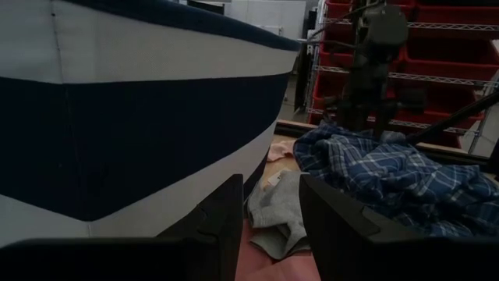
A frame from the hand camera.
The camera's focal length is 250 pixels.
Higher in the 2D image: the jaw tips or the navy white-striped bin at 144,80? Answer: The navy white-striped bin at 144,80
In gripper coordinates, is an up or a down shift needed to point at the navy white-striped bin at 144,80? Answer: Up
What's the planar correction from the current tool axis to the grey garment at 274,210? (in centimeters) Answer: Right: 2.0 centimeters / down: 14.3 centimeters
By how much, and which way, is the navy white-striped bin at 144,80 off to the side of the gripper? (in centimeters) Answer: Left: 5.6 centimeters
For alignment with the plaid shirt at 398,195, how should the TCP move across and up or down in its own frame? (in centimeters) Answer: Right: 18.0 centimeters / down: 12.1 centimeters
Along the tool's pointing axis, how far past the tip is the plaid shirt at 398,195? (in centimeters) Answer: 18.8 centimeters
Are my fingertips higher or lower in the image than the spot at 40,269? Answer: Higher
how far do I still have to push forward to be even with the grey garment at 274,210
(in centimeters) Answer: 18.8 centimeters
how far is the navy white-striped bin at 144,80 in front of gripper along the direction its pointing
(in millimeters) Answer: 15 millimeters
